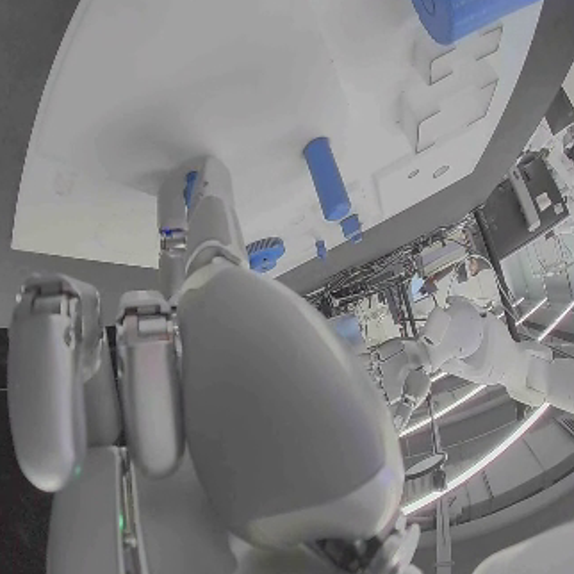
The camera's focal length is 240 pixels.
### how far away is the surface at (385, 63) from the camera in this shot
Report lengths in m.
0.105 m

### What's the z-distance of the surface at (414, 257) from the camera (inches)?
29.3 in

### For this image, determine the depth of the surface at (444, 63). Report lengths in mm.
101 mm

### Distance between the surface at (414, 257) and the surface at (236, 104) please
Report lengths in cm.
78.5 cm

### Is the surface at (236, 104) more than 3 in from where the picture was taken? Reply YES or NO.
YES

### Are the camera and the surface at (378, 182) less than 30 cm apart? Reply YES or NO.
YES

